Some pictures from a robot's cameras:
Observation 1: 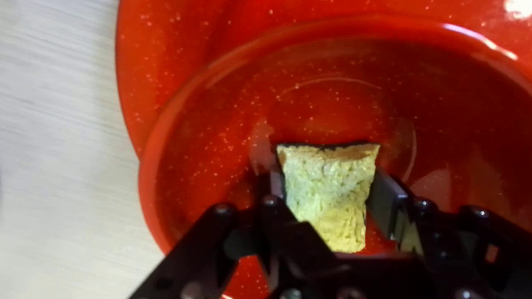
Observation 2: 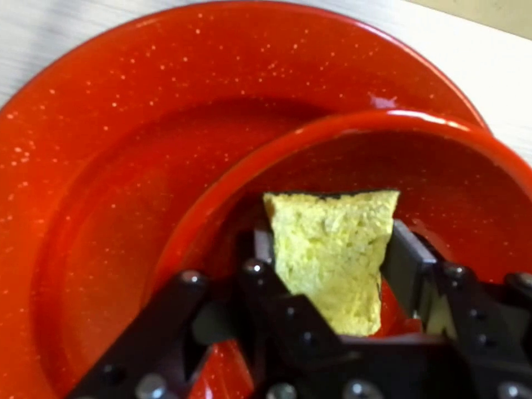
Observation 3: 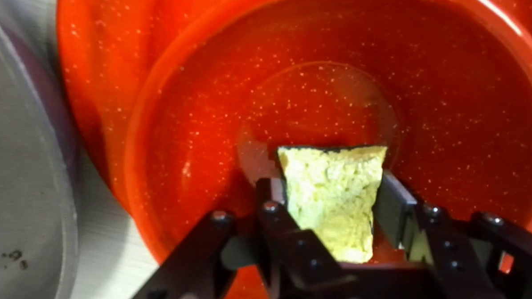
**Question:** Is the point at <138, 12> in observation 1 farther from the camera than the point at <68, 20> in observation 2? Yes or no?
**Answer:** No.

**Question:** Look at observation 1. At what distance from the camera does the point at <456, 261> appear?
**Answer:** 9 centimeters.

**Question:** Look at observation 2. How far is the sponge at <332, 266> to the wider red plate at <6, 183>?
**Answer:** 13 centimeters.

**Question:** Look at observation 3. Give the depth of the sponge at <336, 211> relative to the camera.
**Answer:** 16 centimeters.

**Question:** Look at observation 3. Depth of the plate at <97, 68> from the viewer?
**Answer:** 16 centimeters.

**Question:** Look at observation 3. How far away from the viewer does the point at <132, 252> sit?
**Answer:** 22 centimeters.

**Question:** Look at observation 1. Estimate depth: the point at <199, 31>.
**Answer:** 14 centimeters.

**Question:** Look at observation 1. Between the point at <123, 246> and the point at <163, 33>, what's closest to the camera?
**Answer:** The point at <163, 33>.

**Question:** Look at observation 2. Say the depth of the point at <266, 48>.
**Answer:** 16 centimeters.

